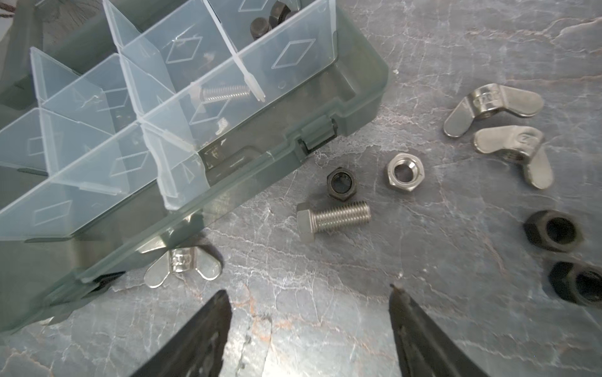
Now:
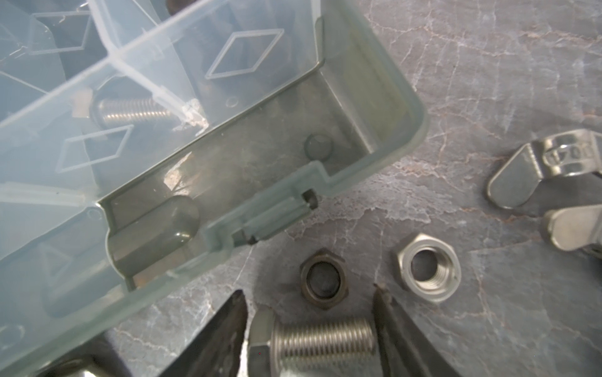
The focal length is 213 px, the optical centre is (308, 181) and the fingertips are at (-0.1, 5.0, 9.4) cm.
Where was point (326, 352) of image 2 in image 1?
[342, 219]
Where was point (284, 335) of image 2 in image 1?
[317, 213]
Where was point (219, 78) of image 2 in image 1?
[278, 68]
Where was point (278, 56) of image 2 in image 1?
[310, 55]
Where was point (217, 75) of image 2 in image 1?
[277, 67]
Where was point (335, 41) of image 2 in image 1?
[345, 44]
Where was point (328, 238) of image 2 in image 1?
[343, 165]
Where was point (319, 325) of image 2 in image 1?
[337, 207]
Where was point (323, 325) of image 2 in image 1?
[339, 206]
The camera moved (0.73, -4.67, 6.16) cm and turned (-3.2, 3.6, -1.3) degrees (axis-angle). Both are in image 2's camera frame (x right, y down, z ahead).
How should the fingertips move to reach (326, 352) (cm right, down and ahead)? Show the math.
Match in image 1: (342, 219)
Lens distortion: small
Without the rotation = (342, 219) rotated by (3.2, -3.6, 1.3) degrees = (327, 207)
Disparity in y = 207 - 352 = -145 px
Pixels from centre = 207 - 181 = 26 px
Depth = (focal length * move down - pixels from centre * move ahead) / disparity = (213 * (-4.67) - 26 * 6.16) / (-145) = (-994.71 - 160.16) / (-145) = -1154.87 / (-145) = 8.0 cm
Right of the camera ~ 0.7 cm
Down from the camera ~ 6.1 cm
From the fingertips = (right, down, depth) - fingertips = (0.7, 6.1, 8.0) - (-0.1, 5.0, 9.4) = (0.8, 1.1, -1.4) cm
Between the fingers? yes
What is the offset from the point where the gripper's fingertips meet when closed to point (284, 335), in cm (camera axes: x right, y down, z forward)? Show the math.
Match in image 1: (317, 213)
Lens distortion: small
Without the rotation = (317, 213) rotated by (3.2, -3.6, 1.3) degrees = (303, 201)
Disparity in y = 201 - 335 = -134 px
Pixels from centre = 201 - 181 = 20 px
Depth = (focal length * move down - pixels from centre * move ahead) / disparity = (213 * (-4.67) - 20 * 6.16) / (-134) = (-994.71 - 123.2) / (-134) = -1117.91 / (-134) = 8.3 cm
Right of the camera ~ -0.9 cm
Down from the camera ~ 5.7 cm
From the fingertips = (right, down, depth) - fingertips = (-0.9, 5.7, 8.3) - (-0.1, 5.0, 9.4) = (-0.8, 0.7, -1.1) cm
Between the fingers? yes
